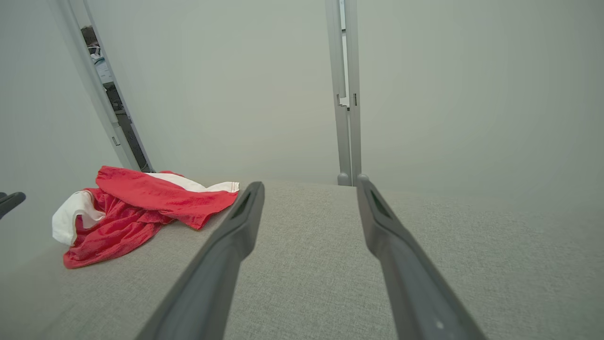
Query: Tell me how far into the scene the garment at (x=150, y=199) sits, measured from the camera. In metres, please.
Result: 0.414 m or so.
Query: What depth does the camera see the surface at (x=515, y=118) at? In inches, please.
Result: It's 22.1 in away.
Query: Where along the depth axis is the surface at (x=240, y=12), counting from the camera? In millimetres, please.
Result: 711 mm from the camera.
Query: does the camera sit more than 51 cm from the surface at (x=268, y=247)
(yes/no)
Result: no
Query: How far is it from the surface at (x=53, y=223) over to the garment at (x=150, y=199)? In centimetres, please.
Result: Straight line: 14.9 cm.
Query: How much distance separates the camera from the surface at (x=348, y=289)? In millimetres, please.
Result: Roughly 249 mm from the viewpoint.
